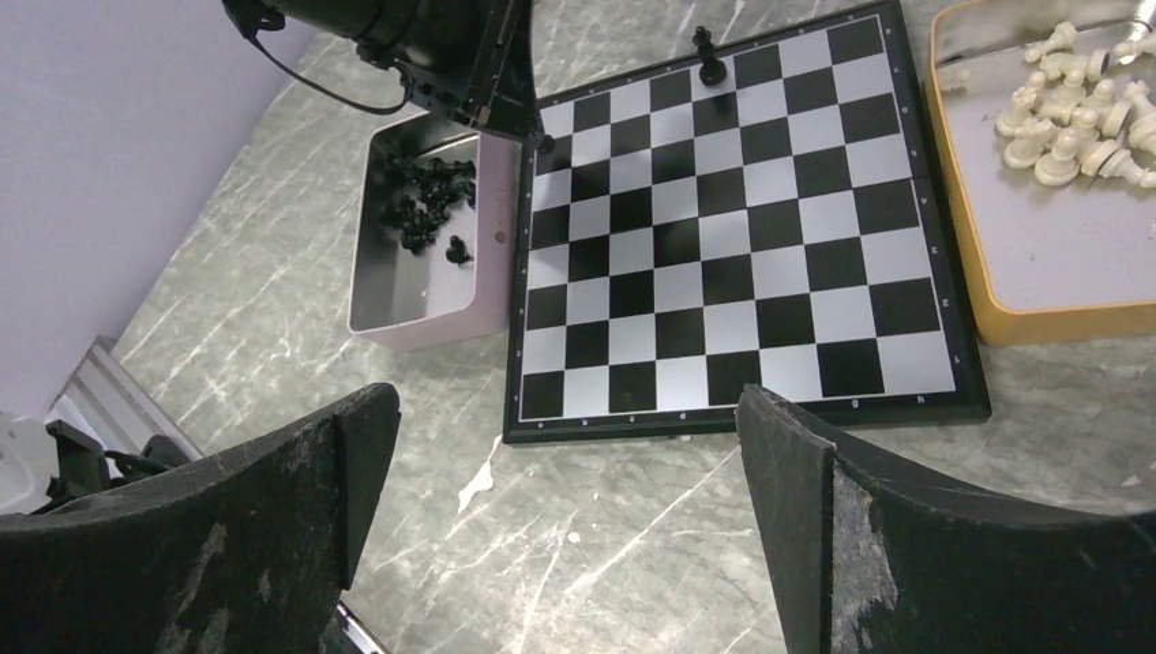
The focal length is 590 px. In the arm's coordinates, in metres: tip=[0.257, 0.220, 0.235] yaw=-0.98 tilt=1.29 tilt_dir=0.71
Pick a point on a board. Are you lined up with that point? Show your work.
Board: at (740, 259)
Going straight down, the gripper lands at: (732, 494)
Gap right in the picture ≈ 0.021 m
Gap up in the picture ≈ 0.140 m
Picture right, in the arm's axes = (cos(yaw), sin(yaw)) = (cos(-0.98), sin(-0.98)) = (0.557, -0.830)
Picture up, in the arm's axes = (-sin(yaw), cos(yaw)) = (0.830, 0.557)
Move = gap right × picture right + gap up × picture up = 0.021 × (0.557, -0.830) + 0.140 × (0.830, 0.557) = (0.128, 0.061) m
New position = tip + move = (0.257, 0.220) + (0.128, 0.061) = (0.385, 0.281) m
Distance to move = √(0.128² + 0.061²) = 0.142 m
Lined up (within 0.02 m)? 0.142 ≥ 0.02, so no
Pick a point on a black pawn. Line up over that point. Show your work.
Black pawn: at (712, 74)
Going straight down, the gripper lands at: (732, 494)
Gap right in the picture ≈ 0.017 m (as if seen from straight overhead; perspective puts the point's pixel left of the landing spot)
Gap up in the picture ≈ 0.285 m
Picture right, in the arm's axes = (cos(yaw), sin(yaw)) = (cos(-0.98), sin(-0.98)) = (0.557, -0.830)
Picture up, in the arm's axes = (-sin(yaw), cos(yaw)) = (0.830, 0.557)
Move = gap right × picture right + gap up × picture up = 0.017 × (0.557, -0.830) + 0.285 × (0.830, 0.557) = (0.246, 0.145) m
New position = tip + move = (0.257, 0.220) + (0.246, 0.145) = (0.503, 0.365) m
Distance to move = √(0.246² + 0.145²) = 0.286 m
Already lined up (within 0.02 m)? 0.286 ≥ 0.02, so no
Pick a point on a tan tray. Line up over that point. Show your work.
Tan tray: at (1057, 244)
Going straight down, the gripper lands at: (732, 494)
Gap right in the picture ≈ 0.188 m
Gap up in the picture ≈ 0.122 m
Picture right, in the arm's axes = (cos(yaw), sin(yaw)) = (cos(-0.98), sin(-0.98)) = (0.557, -0.830)
Picture up, in the arm's axes = (-sin(yaw), cos(yaw)) = (0.830, 0.557)
Move = gap right × picture right + gap up × picture up = 0.188 × (0.557, -0.830) + 0.122 × (0.830, 0.557) = (0.206, -0.088) m
New position = tip + move = (0.257, 0.220) + (0.206, -0.088) = (0.463, 0.132) m
Distance to move = √(0.206² + (-0.088)²) = 0.224 m
Already lined up (within 0.02 m)? 0.224 ≥ 0.02, so no
